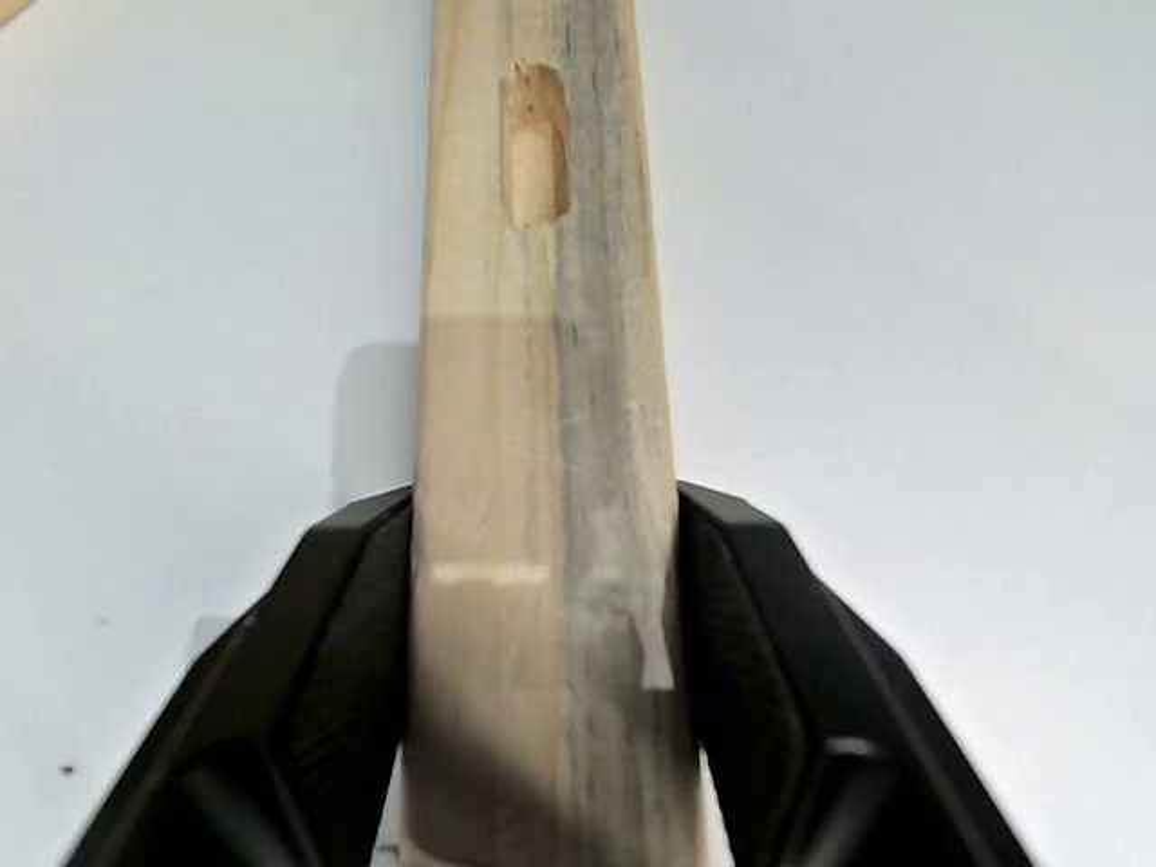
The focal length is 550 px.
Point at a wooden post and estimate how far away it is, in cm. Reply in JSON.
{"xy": [551, 754], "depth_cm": 7.3}
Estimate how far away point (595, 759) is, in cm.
7.3
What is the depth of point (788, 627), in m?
0.060
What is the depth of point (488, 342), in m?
0.091
